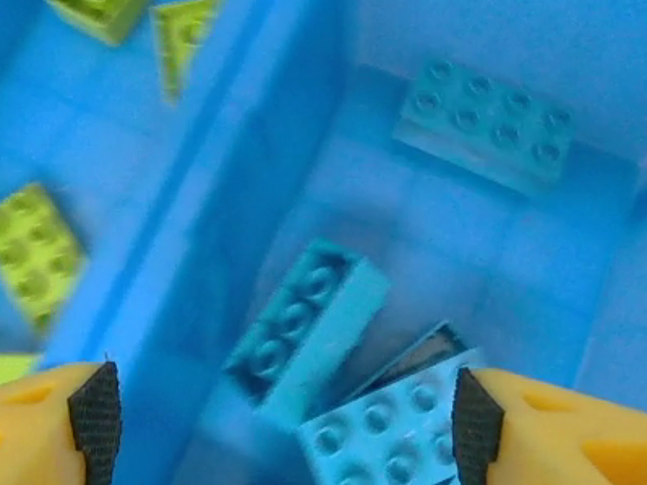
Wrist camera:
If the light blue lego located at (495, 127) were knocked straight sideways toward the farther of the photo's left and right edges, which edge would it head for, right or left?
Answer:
Left
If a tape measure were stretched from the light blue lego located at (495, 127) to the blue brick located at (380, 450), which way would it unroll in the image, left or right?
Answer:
Left
